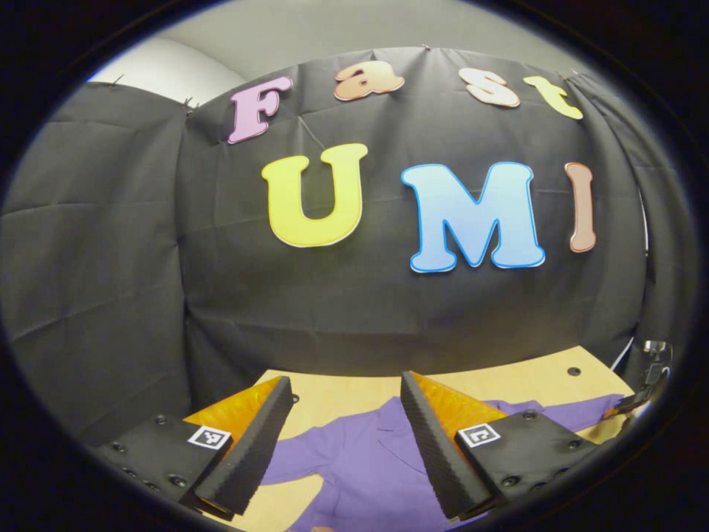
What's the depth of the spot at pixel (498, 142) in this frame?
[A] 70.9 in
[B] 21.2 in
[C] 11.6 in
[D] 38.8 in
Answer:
B
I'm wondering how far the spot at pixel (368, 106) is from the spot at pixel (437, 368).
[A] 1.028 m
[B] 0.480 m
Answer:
A
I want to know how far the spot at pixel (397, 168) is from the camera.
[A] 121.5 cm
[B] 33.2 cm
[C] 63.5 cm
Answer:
C
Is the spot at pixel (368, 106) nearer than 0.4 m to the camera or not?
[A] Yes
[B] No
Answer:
B
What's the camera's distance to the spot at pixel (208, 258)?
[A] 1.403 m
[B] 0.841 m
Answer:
B
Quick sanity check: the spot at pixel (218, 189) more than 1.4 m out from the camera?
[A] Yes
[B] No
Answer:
B
